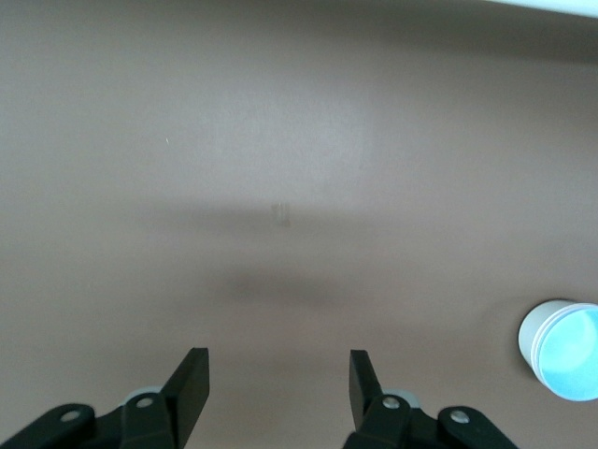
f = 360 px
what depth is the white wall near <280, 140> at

Its depth is about 43.1 centimeters.

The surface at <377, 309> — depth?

Close to 47.5 centimeters.

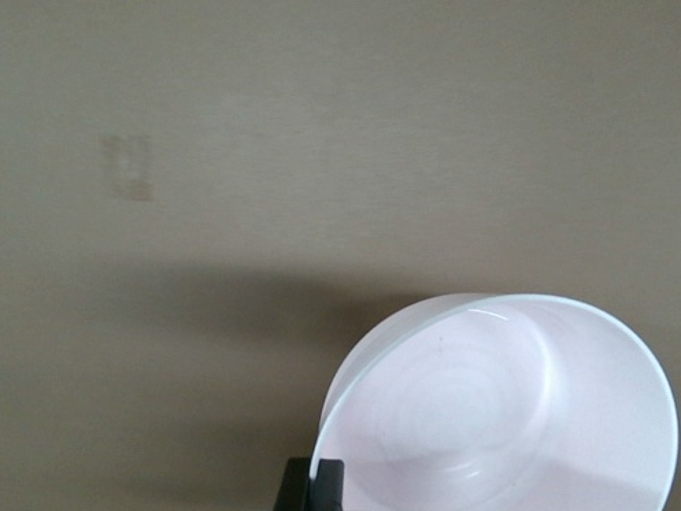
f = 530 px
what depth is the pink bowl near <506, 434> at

Its depth is about 20.6 centimeters.

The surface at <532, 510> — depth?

Close to 18.8 centimeters.

